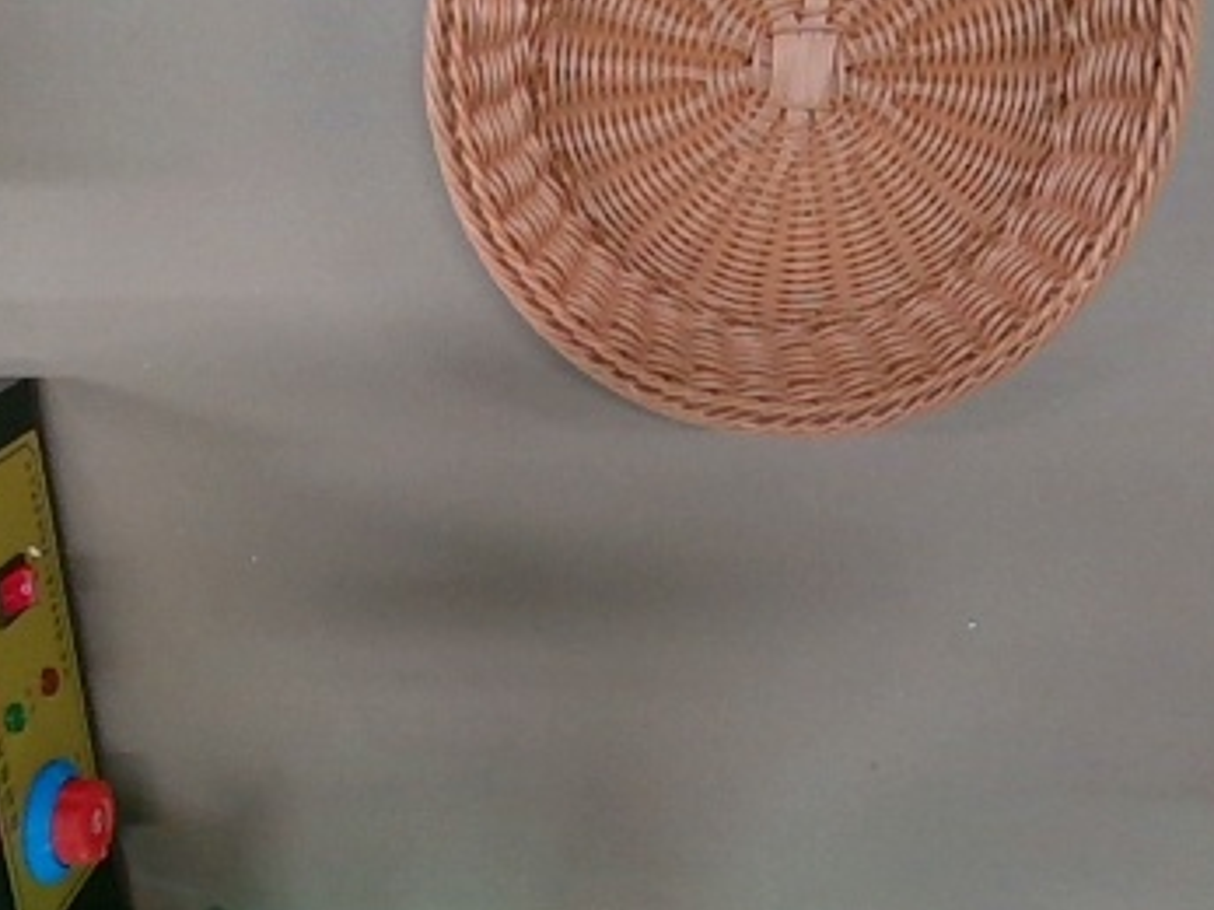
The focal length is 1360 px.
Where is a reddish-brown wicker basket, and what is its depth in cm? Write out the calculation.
Position in the image: (813, 1)
Endpoints: (428, 47), (1194, 47)
Size in pixels = 1194 - 428 = 766 px
Physical size ~ 28.8 cm
Depth = focal length * physical size / size in pixels = 1360 * 28.8 / 766 = 51.1 cm
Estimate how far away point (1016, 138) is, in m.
0.559
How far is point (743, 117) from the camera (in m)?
0.564
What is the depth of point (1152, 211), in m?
0.580
